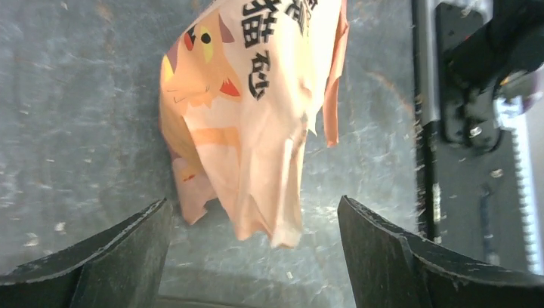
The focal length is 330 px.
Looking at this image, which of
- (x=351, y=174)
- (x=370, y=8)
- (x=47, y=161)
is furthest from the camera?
(x=370, y=8)

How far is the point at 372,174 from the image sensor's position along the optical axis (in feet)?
1.189

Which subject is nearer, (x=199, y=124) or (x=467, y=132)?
(x=199, y=124)

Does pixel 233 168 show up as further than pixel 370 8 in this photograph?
No

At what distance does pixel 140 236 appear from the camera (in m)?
0.105

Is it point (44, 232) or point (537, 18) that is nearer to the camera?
point (44, 232)

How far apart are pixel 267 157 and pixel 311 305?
0.200 m

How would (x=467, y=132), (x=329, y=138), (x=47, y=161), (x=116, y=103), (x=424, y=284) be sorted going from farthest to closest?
(x=467, y=132) > (x=116, y=103) > (x=47, y=161) > (x=329, y=138) > (x=424, y=284)

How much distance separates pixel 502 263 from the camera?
0.359m

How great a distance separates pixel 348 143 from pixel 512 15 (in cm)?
18.6

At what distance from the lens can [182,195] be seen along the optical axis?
291 mm

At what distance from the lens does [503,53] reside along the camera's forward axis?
34.1 cm

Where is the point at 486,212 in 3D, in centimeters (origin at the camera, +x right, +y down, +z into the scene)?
(24.4, 6.7, 37.5)

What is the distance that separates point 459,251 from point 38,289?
1.298ft

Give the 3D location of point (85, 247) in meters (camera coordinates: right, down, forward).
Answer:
(-0.053, 0.026, 0.088)

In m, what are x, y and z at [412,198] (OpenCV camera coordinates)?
(0.154, 0.050, 0.365)

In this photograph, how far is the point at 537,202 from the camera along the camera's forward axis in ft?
1.290

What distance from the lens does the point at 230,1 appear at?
20.9 centimetres

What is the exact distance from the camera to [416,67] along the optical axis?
42.6 centimetres

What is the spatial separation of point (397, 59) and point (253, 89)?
0.299 m

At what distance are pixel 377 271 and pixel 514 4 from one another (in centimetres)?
32.6

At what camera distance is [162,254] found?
13.2 cm
